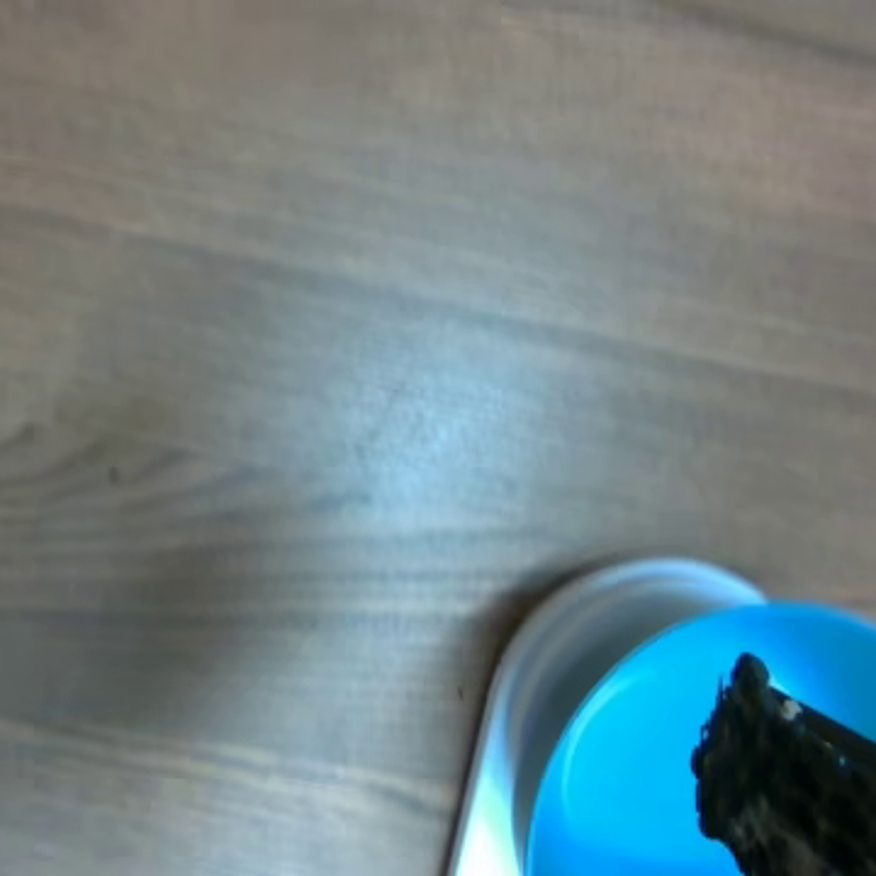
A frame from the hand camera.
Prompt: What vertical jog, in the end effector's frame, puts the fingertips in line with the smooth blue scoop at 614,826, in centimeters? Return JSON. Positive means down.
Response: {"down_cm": 21.2}

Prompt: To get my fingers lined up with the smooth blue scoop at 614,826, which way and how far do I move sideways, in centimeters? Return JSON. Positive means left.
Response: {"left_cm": -10.9}

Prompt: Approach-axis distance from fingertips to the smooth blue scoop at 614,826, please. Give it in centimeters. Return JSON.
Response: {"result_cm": 15.0}

